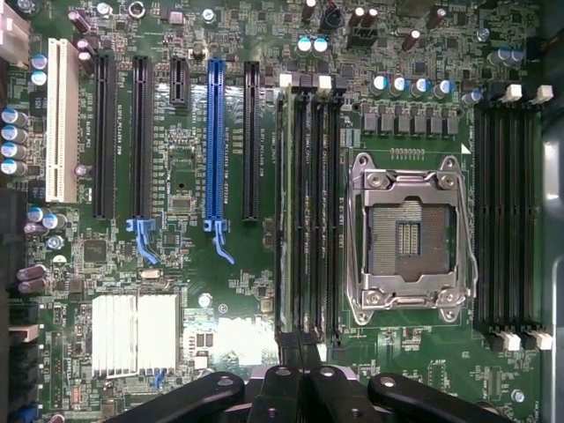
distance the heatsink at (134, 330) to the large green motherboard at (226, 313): 5.0 cm
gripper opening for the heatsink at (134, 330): 4.5 cm
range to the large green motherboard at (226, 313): 20.2 cm
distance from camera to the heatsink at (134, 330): 18.9 cm
